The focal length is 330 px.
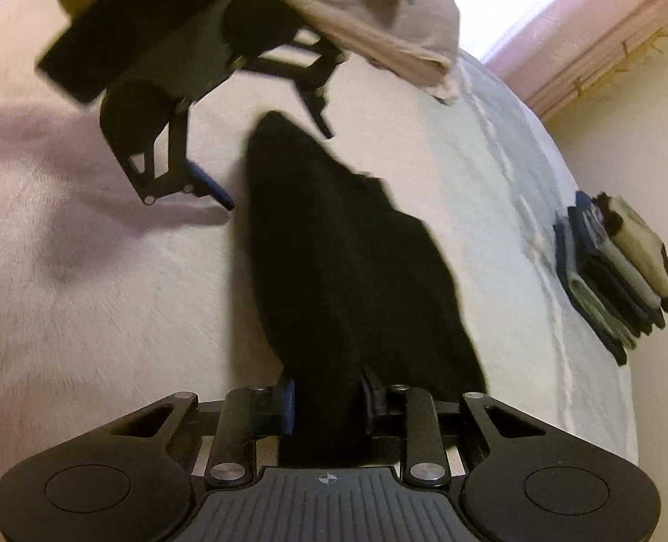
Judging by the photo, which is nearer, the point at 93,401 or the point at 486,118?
the point at 93,401

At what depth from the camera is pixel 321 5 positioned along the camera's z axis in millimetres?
437

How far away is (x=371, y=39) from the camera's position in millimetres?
490

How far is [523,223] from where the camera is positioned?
525mm

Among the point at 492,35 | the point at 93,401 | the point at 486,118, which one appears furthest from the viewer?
the point at 492,35

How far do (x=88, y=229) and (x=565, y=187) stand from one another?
113.5 centimetres

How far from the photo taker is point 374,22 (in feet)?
1.55

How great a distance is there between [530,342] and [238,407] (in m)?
0.40

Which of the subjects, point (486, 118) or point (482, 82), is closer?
point (486, 118)

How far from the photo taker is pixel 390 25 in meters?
0.48

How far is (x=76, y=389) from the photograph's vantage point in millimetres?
134

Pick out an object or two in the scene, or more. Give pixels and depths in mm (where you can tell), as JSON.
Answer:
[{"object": "black garment", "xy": [341, 268]}, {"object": "fuzzy pink blanket", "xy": [78, 273], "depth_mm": 160}, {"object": "bright window", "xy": [523, 10]}, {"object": "beige sleeve", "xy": [397, 27], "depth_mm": 484}]

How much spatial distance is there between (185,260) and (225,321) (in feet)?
0.15

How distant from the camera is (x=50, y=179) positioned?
0.560 feet

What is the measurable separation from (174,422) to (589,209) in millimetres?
772

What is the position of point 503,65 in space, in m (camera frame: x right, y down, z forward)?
(0.957, -1.157, 1.469)

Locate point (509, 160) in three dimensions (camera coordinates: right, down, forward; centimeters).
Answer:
(38.3, -24.4, 64.3)

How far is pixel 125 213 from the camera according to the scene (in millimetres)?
192
